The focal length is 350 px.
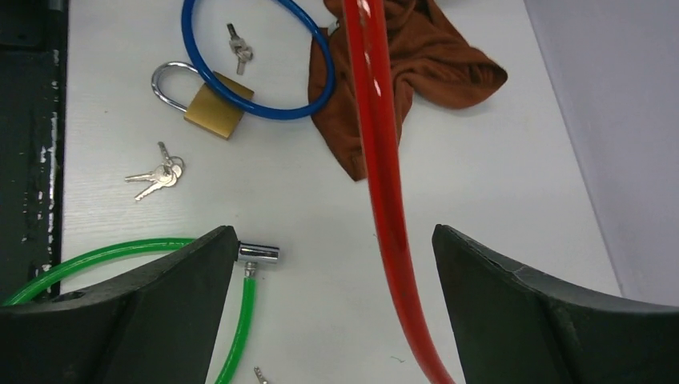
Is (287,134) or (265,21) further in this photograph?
(265,21)

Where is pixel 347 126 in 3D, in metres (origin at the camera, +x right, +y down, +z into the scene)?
(0.012, -0.082, 0.426)

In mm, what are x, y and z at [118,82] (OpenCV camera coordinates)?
(-229, -115, 358)

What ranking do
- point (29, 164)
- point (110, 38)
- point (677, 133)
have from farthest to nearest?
point (677, 133) → point (110, 38) → point (29, 164)

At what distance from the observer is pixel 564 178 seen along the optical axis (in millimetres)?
548

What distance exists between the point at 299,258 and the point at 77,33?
1.087ft

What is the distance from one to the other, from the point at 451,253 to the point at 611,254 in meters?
0.583

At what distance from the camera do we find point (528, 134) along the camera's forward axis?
1.795 feet

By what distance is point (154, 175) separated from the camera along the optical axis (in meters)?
0.345

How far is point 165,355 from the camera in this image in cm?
8.9

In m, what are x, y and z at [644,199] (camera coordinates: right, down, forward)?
(0.461, 0.010, 0.516)

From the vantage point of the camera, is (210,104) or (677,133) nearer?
(210,104)

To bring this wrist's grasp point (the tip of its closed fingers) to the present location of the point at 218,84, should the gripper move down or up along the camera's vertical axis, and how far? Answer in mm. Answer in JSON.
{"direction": "up", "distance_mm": 132}

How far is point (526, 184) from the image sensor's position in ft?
1.691

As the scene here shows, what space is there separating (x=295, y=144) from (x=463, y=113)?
10.45 inches

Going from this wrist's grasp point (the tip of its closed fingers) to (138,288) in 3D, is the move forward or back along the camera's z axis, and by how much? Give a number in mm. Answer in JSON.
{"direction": "back", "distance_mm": 69}

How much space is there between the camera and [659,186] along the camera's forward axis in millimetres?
499

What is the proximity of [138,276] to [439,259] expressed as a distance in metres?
0.107

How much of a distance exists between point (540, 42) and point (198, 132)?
24.51 inches

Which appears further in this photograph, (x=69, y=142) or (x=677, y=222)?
(x=677, y=222)

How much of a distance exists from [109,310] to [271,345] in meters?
0.300

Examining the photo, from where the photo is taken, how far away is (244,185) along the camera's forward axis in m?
0.373

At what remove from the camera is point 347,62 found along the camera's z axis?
1.425 ft

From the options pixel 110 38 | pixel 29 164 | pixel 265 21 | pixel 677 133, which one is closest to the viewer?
pixel 29 164

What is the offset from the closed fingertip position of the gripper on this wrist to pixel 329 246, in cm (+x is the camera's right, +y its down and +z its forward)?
(-0.8, 4.3, 23.7)

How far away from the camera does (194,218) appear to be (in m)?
0.346

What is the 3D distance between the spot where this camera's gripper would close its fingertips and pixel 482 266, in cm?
6.6
